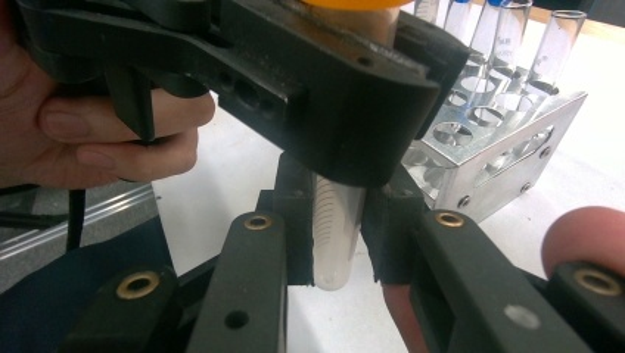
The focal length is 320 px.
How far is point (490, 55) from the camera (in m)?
0.196
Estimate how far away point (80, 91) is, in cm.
11.7
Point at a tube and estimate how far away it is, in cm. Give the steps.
Pixel: (566, 19)
Edges: (540, 45), (567, 56)
Apparent span = √((567 − 540)² + (56 − 45)²) = 29 px
True span ≈ 1.4 cm
Distance from the camera = focal length × true span ÷ apparent span = 320 × 1.4 ÷ 29 = 15.4 cm
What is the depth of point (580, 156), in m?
0.240
